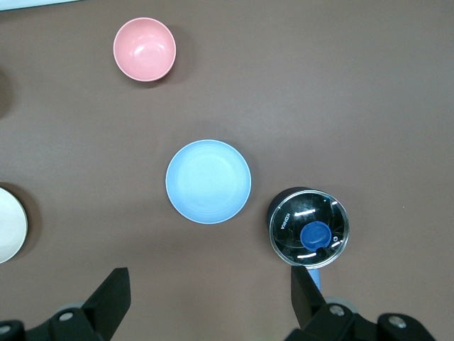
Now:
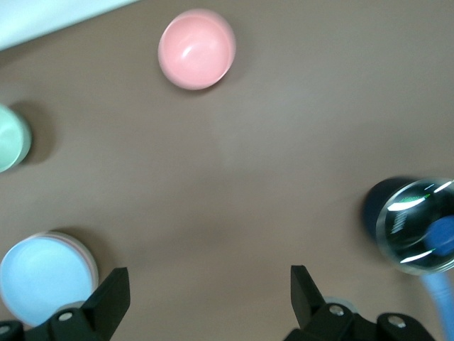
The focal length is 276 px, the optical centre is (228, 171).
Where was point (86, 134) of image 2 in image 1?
[40, 103]
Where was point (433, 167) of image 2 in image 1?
[330, 184]
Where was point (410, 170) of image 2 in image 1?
[312, 184]
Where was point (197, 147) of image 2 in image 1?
[135, 132]
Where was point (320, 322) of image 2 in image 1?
on the gripper
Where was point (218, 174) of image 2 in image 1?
[150, 158]
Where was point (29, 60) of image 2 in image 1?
out of view
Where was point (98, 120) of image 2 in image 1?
[53, 93]
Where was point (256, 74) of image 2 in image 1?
[195, 79]
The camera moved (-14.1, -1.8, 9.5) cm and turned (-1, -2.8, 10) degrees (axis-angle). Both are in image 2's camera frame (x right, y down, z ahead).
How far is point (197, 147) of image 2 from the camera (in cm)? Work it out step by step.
Match in image 1: (135, 132)
Lens distortion: small
Corrected for the turn = (135, 132) rotated by (1, 2.8, -10) degrees = (144, 143)
Parallax in x = 144 - 197 = -53 px
Pixels from centre = 144 - 228 = -84 px
Depth = (focal length * move right - pixels from centre * move ahead) / parallax = (276 * (-14.1) - (-84) * 9.5) / (-53) = (-3891.6 - (-798)) / (-53) = -3093.6 / (-53) = 58.4 cm
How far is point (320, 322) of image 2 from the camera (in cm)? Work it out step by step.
Match in image 1: it moves with the camera, so can't triangulate
Depth by eye: about 9.8 cm
